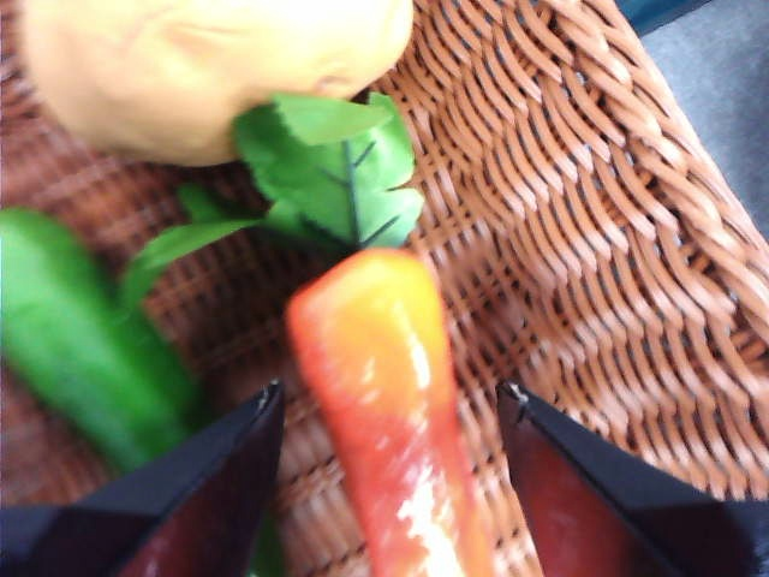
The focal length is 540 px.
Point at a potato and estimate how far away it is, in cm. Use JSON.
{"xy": [206, 72], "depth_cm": 12.0}
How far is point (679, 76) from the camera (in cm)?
19.4
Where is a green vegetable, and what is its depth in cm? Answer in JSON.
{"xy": [72, 323], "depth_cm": 13.0}
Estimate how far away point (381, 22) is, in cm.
13.4
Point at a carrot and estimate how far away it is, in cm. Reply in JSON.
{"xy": [386, 408], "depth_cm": 12.2}
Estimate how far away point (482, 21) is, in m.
0.147
